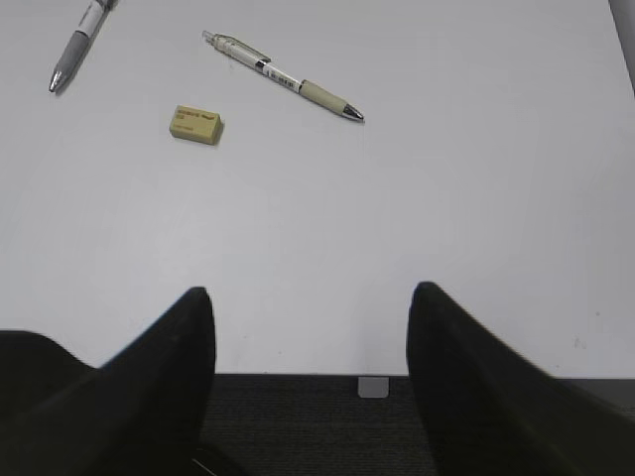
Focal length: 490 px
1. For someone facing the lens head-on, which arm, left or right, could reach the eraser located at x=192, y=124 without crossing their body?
right
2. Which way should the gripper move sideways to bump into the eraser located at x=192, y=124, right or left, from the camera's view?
left
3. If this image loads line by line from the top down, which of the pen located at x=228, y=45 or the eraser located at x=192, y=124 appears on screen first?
the pen
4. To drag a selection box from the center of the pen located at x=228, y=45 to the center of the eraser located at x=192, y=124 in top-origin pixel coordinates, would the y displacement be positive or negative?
positive
